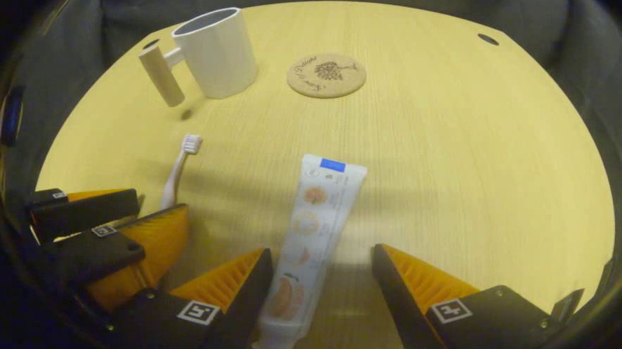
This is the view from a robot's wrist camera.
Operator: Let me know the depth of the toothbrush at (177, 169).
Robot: 7.8 inches
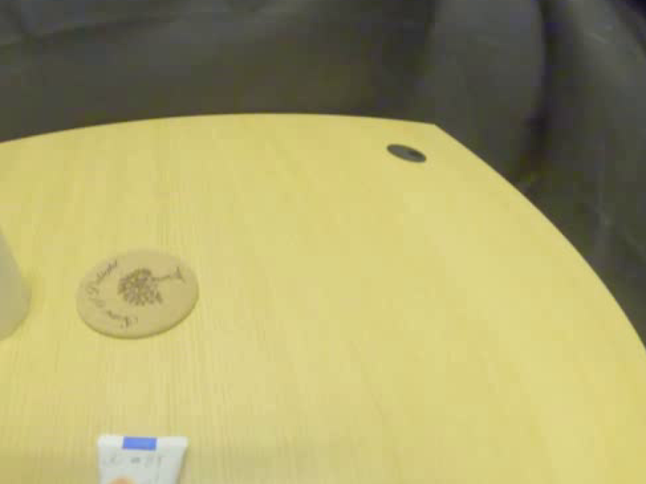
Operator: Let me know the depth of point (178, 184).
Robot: 17.2 inches
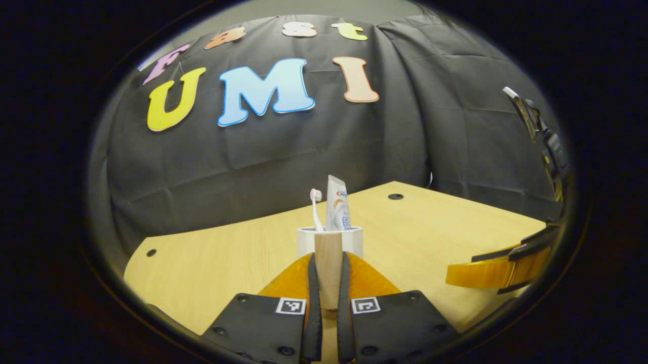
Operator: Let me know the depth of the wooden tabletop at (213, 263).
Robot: 11.2 inches
